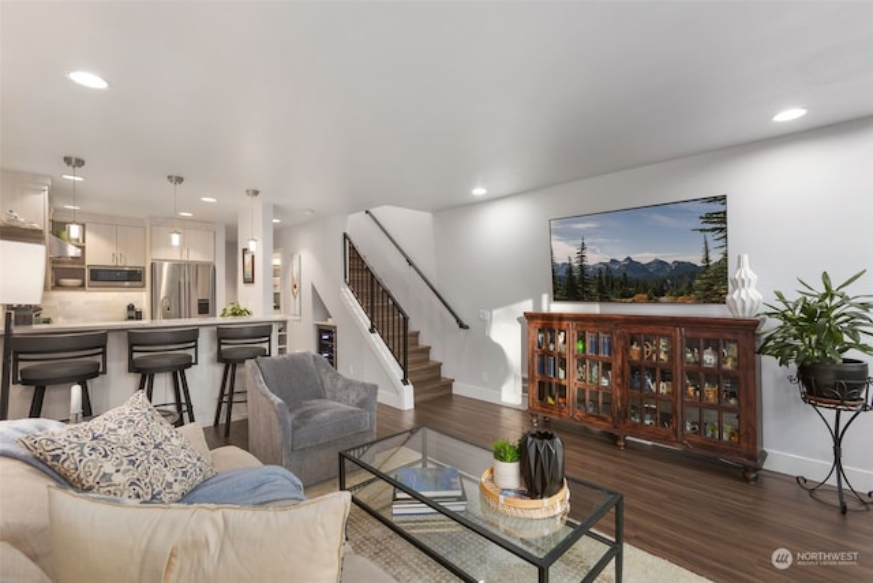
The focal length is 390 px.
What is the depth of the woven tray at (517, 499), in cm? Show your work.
Edge pixels: (479, 488), (570, 503)
Actual span: about 39.9 cm
Span in pixels = sqrt((570 - 479)^2 + (503 - 488)^2) = 92 px
Distance from the camera = focal length * actual span / span in pixels = 390 * 39.9 / 92 = 169.1 cm
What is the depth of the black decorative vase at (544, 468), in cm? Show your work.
Edge pixels: (539, 429), (542, 498)
Actual span: about 29.9 cm
Span in pixels = sqrt((542 - 539)^2 + (498 - 429)^2) = 69 px
Distance from the camera = focal length * actual span / span in pixels = 390 * 29.9 / 69 = 169.0 cm
